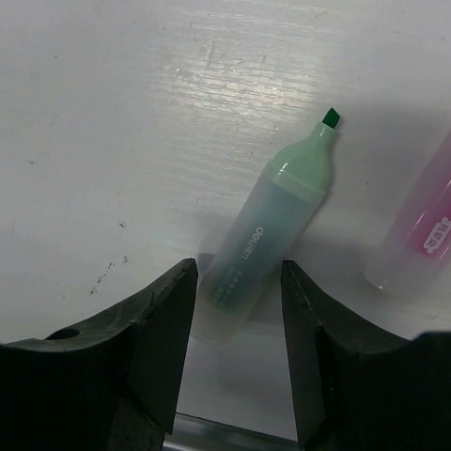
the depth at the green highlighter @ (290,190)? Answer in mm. 138 millimetres
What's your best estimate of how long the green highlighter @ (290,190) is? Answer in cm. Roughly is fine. 11 centimetres
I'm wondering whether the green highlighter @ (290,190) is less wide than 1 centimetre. no
